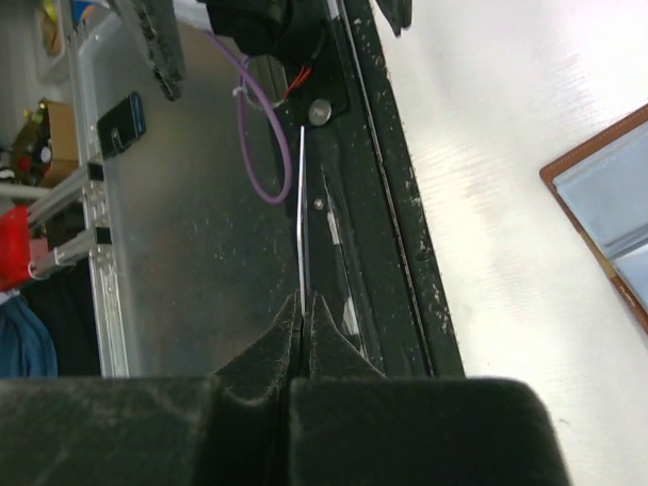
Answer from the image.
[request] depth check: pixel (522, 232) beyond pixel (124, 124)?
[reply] No.
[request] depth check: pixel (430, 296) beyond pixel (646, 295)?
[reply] Yes.
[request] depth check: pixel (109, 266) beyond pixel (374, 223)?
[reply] Yes.
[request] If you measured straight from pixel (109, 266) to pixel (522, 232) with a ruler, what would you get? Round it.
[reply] 66 cm.
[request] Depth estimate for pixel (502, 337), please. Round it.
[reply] 35 cm.
